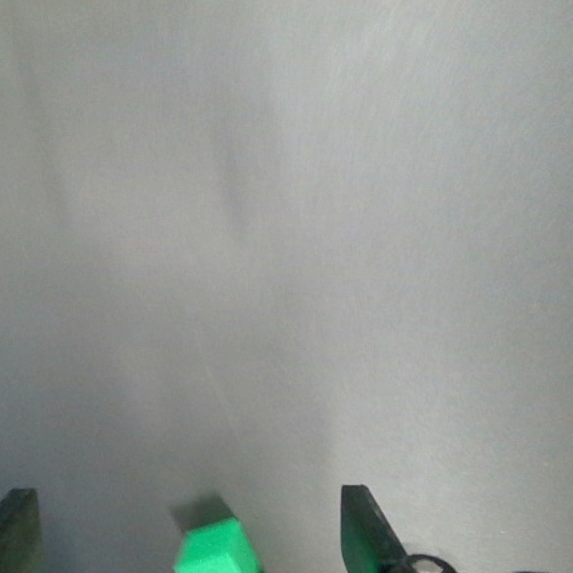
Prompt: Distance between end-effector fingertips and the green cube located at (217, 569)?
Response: about 12.2 cm

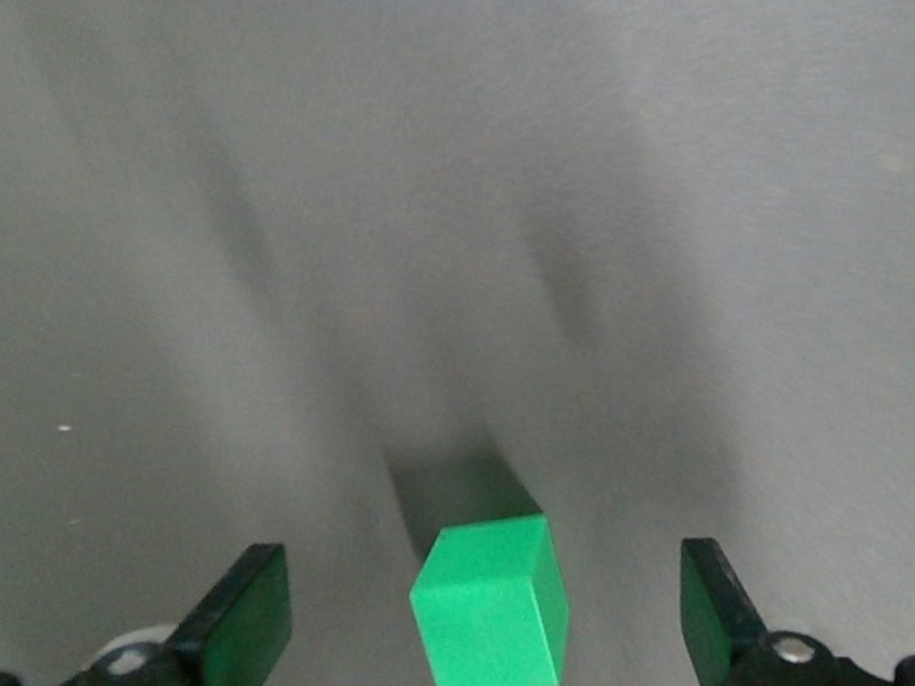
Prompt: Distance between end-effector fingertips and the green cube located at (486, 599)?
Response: about 2.6 cm

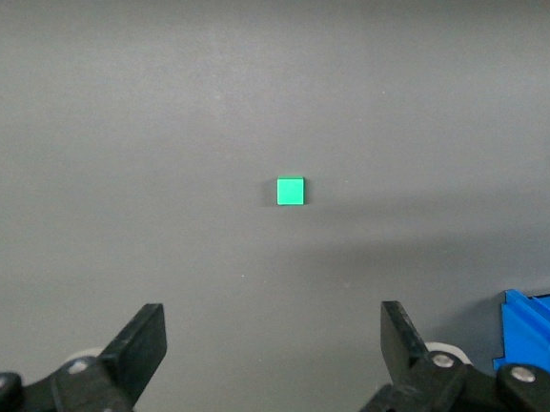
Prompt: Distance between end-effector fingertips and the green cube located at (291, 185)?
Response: about 35.6 cm

